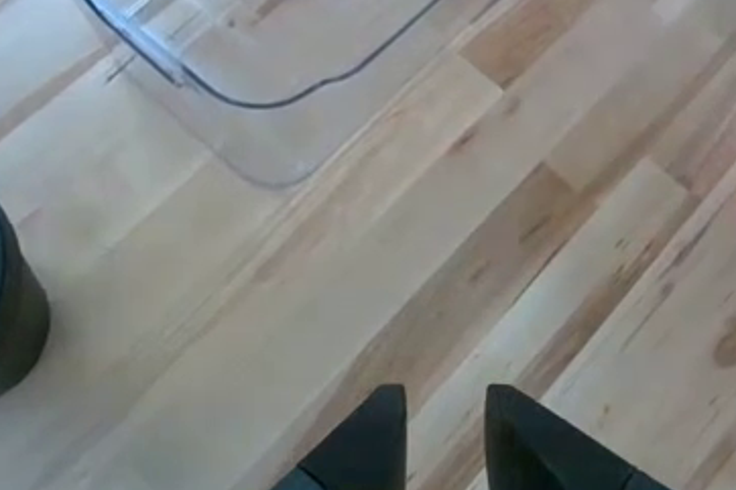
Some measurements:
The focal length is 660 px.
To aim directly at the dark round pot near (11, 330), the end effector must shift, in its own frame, down.
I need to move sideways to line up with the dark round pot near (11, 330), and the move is 17.1 cm left.
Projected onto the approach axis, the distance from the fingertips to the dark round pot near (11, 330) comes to 15.8 cm.
